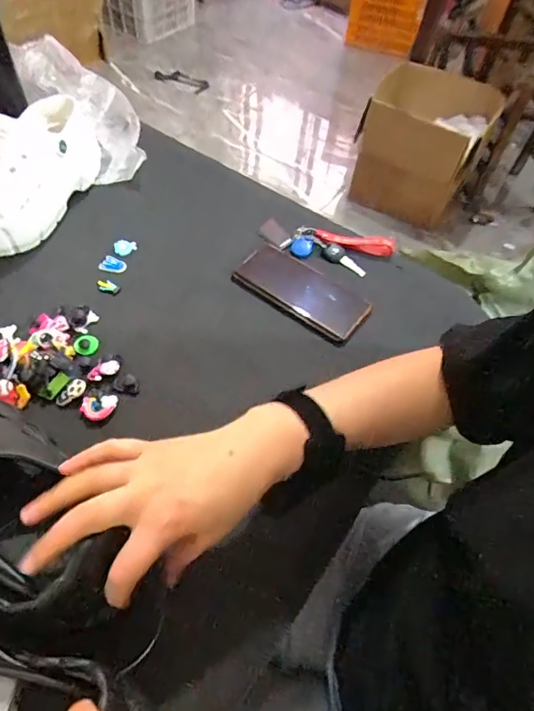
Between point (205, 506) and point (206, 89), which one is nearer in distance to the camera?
point (205, 506)

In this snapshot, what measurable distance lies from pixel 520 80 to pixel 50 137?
78.40 inches

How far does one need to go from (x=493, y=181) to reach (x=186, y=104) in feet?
4.794

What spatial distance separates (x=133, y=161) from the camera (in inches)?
25.52

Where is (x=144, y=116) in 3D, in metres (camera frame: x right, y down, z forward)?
(-0.614, -1.192, 2.335)

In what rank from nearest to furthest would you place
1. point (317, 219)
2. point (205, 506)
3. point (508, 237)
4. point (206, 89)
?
1. point (205, 506)
2. point (317, 219)
3. point (508, 237)
4. point (206, 89)

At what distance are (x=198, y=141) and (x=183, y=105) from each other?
19.6cm

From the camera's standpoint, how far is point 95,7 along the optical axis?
228.5 centimetres

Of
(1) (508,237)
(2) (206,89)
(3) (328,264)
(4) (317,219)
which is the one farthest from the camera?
(2) (206,89)

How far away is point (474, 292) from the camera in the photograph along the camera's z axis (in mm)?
848

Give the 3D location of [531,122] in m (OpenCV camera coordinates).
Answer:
(1.163, -1.024, 2.057)

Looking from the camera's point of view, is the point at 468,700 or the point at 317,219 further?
the point at 317,219

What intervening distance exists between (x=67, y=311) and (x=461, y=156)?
174.5cm

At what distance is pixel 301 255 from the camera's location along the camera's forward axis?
596 mm

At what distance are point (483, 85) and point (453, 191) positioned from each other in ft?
1.313

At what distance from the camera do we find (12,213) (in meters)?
0.530

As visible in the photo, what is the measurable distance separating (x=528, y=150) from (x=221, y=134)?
1.387 m

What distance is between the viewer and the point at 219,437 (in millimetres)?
331

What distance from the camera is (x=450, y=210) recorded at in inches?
83.33

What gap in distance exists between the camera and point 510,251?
73.07 inches

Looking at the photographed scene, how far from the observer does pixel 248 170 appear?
2.184 m

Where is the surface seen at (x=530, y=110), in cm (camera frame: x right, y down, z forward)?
(111.3, -103.7, 197.5)

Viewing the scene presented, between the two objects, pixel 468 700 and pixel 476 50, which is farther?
pixel 476 50
